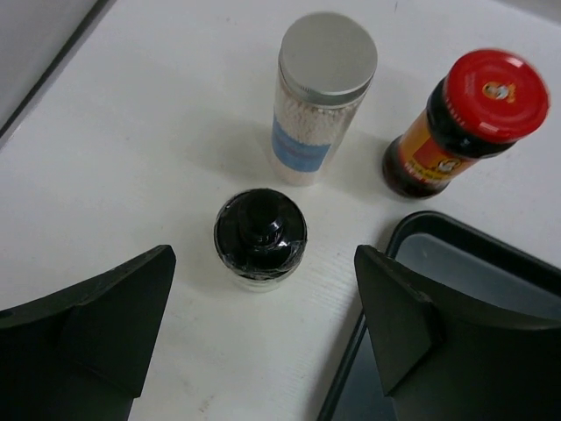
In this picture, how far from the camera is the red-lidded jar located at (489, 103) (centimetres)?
21.4
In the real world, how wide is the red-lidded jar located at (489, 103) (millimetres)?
57
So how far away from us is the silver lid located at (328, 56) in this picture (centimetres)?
19.9
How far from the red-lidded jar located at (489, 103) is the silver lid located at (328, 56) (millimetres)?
108
